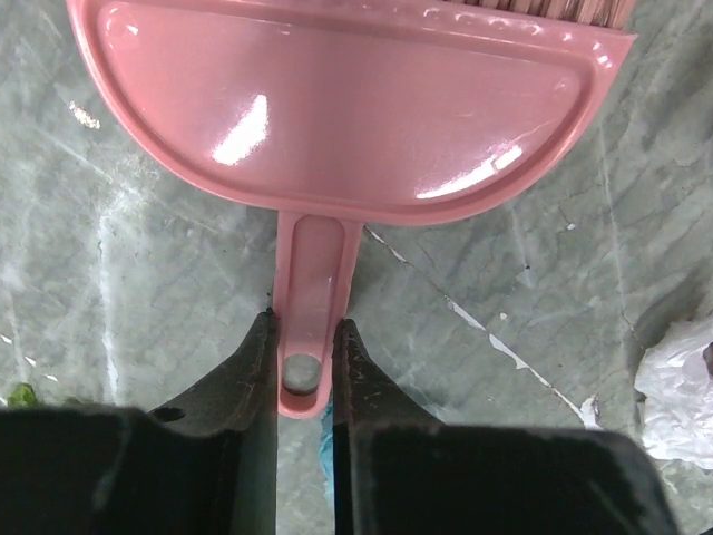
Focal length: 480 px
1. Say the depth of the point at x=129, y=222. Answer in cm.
Depth: 13.4 cm.
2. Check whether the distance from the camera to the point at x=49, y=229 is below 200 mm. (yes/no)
Yes.
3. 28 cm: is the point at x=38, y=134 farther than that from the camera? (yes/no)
No.
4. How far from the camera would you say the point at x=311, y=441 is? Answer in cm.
About 18.6 cm.
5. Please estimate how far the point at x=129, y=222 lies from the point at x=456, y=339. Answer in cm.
I get 11.2 cm.
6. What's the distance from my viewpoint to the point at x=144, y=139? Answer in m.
It's about 0.116 m away.
